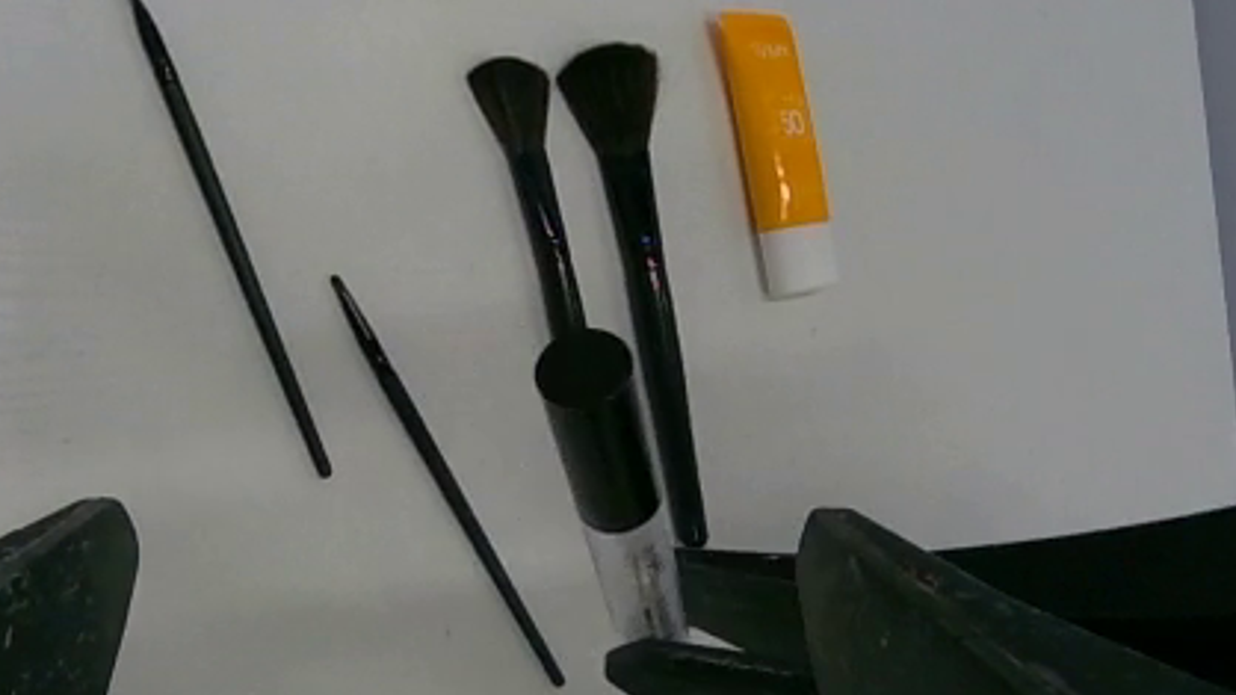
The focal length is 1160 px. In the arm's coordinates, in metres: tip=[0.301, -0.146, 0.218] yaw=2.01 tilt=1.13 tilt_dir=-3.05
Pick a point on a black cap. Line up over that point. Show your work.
Black cap: pixel (583, 374)
Going straight down, the gripper lands at: (52, 535)
Gap right in the image ≈ 0.015 m
Gap up in the image ≈ 0.021 m
Image right, in the arm's axes = (cos(yaw), sin(yaw)) = (cos(2.01), sin(2.01)) = (-0.425, 0.905)
Image up, in the arm's axes = (-sin(yaw), cos(yaw)) = (-0.905, -0.425)
Move = gap right × image right + gap up × image up = 0.015 × (-0.425, 0.905) + 0.021 × (-0.905, -0.425) = (-0.025, 0.005) m
New position = tip + move = (0.301, -0.146) + (-0.025, 0.005) = (0.276, -0.141) m
Length of the move = √((-0.025)² + 0.005²) = 0.025 m
Lined up before moving (within 0.02 m)? 0.025 ≥ 0.02, so no
